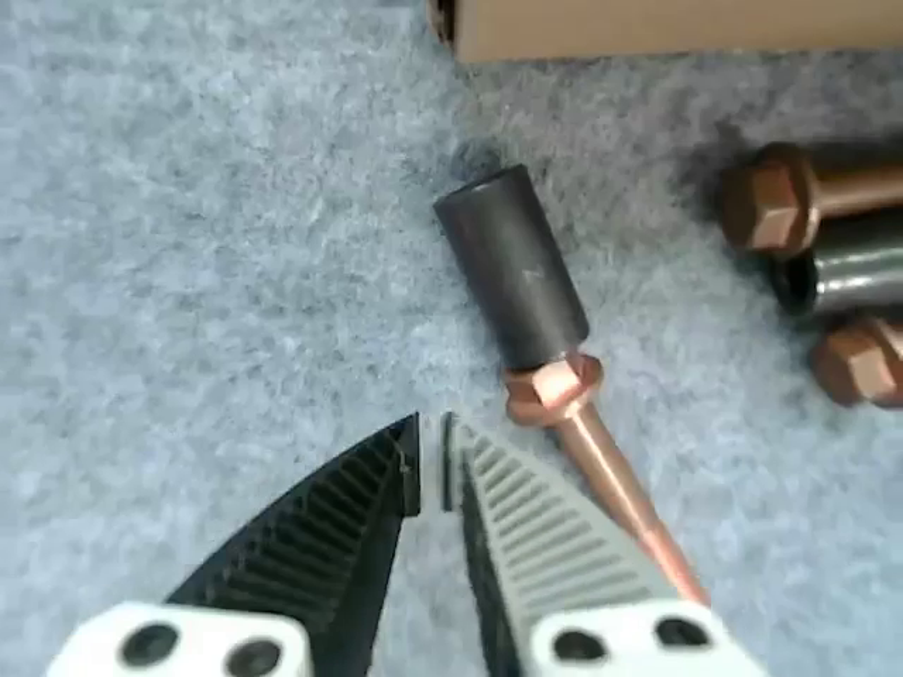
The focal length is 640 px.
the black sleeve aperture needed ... 1.8cm.
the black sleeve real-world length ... 3.5cm.
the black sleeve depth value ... 11.4cm.
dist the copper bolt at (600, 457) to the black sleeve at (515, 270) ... 4.4cm.
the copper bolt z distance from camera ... 12.9cm.
